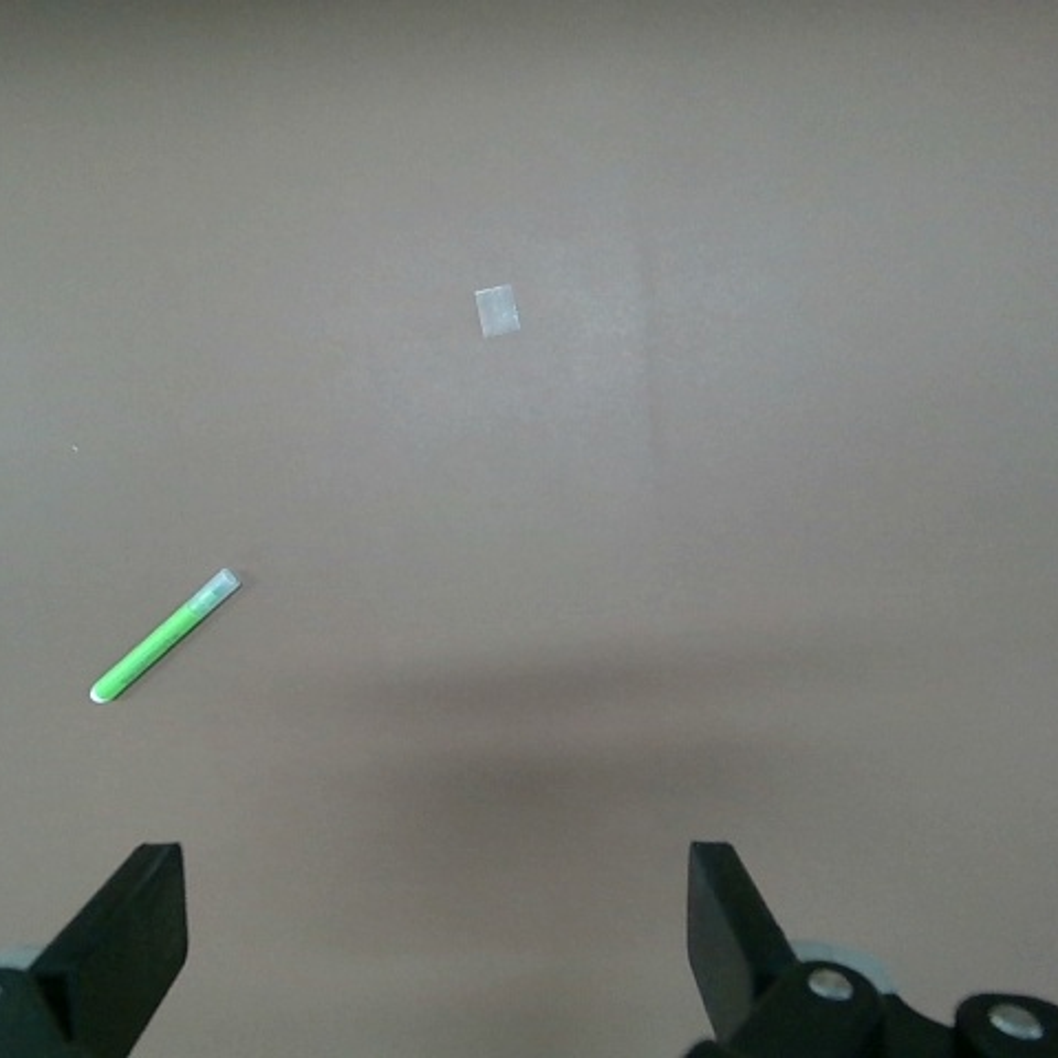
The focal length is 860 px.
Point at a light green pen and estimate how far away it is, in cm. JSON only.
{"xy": [173, 629], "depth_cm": 58.2}
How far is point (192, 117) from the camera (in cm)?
55.4
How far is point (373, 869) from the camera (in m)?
0.587
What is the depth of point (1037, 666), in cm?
53.2
